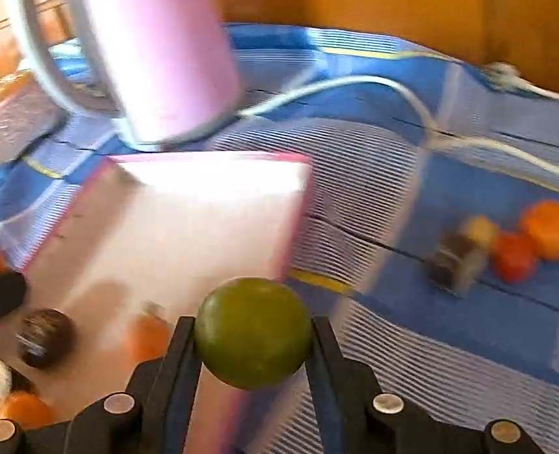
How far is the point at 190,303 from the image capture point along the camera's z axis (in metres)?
0.244

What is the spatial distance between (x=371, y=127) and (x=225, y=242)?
0.497 feet

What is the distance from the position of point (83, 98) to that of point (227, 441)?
0.992ft

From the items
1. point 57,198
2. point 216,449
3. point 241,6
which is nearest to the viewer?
point 216,449

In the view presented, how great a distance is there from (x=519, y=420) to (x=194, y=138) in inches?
13.75

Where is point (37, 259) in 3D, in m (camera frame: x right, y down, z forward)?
(-0.185, 0.026, 0.268)

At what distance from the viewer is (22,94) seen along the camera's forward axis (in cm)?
44.0

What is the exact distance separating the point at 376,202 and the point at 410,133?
87 mm

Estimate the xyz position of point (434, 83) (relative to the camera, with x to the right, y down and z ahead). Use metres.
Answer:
(0.162, -0.147, 0.374)

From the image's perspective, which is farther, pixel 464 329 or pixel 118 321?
pixel 118 321

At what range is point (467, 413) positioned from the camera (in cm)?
17.3

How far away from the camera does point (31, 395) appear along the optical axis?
183mm

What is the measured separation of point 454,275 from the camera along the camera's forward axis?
213 mm

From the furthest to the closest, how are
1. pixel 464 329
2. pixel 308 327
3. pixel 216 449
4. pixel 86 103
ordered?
pixel 86 103 → pixel 464 329 → pixel 216 449 → pixel 308 327

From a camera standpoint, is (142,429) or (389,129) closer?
(142,429)

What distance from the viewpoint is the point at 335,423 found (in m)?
0.080

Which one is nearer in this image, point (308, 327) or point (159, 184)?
point (308, 327)

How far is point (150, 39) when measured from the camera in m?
0.308

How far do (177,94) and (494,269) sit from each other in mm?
299

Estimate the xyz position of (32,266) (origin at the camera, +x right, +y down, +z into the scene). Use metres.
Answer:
(-0.187, 0.031, 0.263)

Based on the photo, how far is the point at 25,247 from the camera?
0.320 m

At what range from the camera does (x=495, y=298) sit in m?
0.217

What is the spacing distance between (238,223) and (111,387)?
0.468 feet
